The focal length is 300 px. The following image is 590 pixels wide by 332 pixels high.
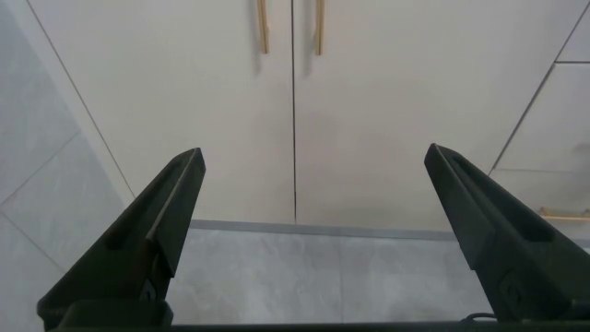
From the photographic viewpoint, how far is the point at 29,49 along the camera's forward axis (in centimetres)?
47.1

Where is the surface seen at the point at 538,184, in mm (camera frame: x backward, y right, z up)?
(-587, 487, -31)

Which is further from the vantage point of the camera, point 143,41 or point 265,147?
point 265,147

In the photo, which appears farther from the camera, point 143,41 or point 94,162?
point 94,162

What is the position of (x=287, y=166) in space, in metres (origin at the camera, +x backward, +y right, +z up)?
(-0.604, -0.013, 0.006)

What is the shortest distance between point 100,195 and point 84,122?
0.536 feet

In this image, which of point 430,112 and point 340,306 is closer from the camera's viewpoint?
point 430,112

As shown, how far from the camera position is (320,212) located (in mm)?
691

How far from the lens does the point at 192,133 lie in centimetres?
56.3

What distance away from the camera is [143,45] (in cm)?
45.7

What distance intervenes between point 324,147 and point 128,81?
35.7 centimetres

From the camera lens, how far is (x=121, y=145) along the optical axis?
0.597 metres

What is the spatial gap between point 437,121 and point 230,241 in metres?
0.588

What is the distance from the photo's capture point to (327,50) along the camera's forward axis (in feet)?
1.447

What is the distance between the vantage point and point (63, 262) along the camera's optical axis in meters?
0.551

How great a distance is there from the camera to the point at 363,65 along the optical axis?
0.452 meters

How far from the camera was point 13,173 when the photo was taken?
17.95 inches

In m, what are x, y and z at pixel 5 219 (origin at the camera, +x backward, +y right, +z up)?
(-0.448, -0.435, -0.075)

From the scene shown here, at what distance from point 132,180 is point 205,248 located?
0.864 feet

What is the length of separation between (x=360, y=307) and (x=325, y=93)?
0.499m

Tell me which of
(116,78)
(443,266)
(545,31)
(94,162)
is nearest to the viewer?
(545,31)

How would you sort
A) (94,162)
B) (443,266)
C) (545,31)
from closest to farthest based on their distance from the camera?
(545,31) < (94,162) < (443,266)

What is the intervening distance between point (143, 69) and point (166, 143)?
0.493ft
